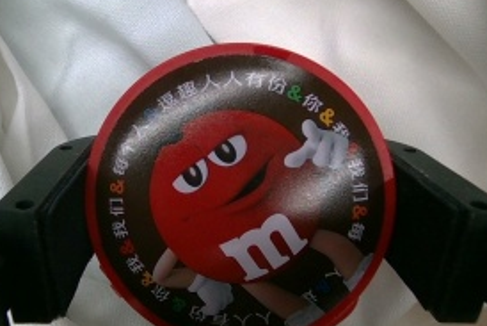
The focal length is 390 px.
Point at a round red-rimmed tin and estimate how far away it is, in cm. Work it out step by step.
Pixel: (240, 198)
Opposite edges: (86, 196), (393, 196)
Size in the image = 393 - 86 = 307 px
Real size ≈ 5.6 cm
Distance from the camera = focal length * real size / size in the image = 390 * 5.6 / 307 = 7.1 cm
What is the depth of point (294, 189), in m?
0.067
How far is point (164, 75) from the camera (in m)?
0.069
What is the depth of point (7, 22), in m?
0.161
